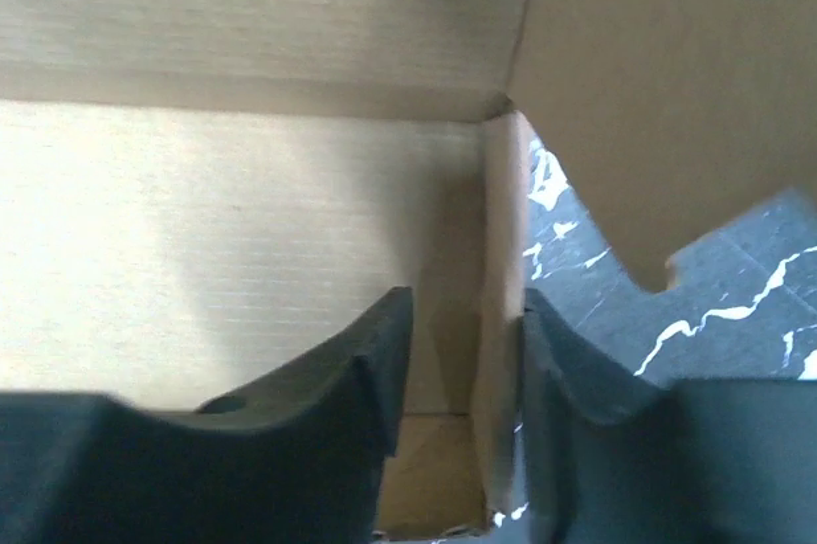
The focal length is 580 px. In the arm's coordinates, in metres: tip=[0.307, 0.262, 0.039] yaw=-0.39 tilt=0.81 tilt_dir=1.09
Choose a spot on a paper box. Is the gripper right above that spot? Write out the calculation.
Paper box: pixel (183, 209)
Going straight down, the gripper lands at: (457, 289)
Gap right in the image ≈ -0.076 m
Gap up in the image ≈ 0.024 m
Image right, in the arm's axes = (cos(yaw), sin(yaw)) = (cos(-0.39), sin(-0.39)) = (0.925, -0.380)
Image up, in the arm's axes = (-sin(yaw), cos(yaw)) = (0.380, 0.925)
Move = gap right · image right + gap up · image up = -0.076 · (0.925, -0.380) + 0.024 · (0.380, 0.925) = (-0.061, 0.051) m
Goal = tip + move = (0.307, 0.262) + (-0.061, 0.051) = (0.246, 0.313) m
Distance to move = √((-0.061)² + 0.051²) = 0.080 m
Lined up (within 0.02 m)? 0.080 ≥ 0.02, so no
